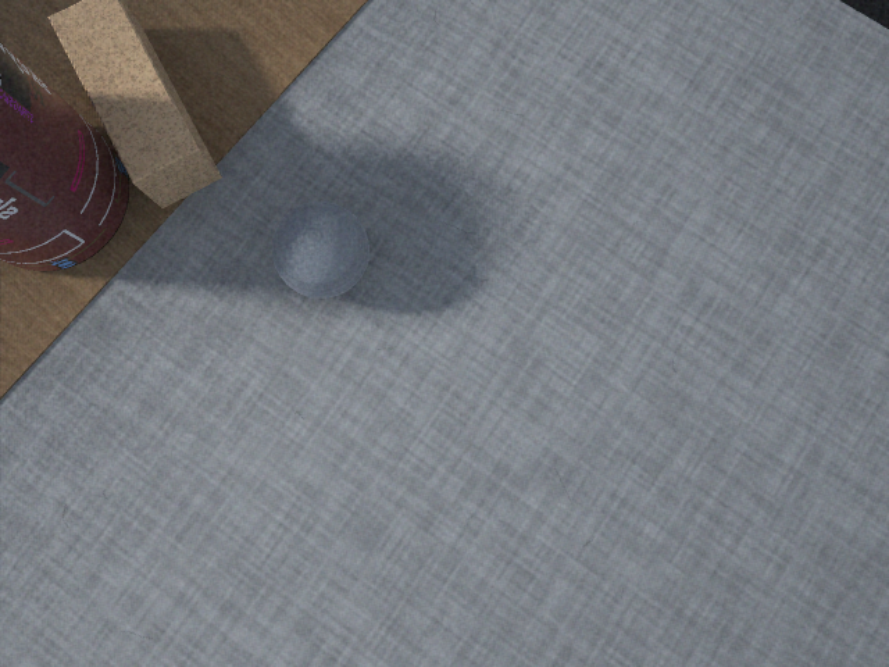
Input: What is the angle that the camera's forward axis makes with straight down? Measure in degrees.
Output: 9
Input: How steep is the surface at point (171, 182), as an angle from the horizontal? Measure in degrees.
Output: 90
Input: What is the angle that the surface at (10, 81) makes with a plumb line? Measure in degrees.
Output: 0
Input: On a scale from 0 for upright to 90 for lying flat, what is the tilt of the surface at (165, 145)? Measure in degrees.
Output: 90
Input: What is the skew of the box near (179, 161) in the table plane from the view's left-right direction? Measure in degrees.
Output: 61
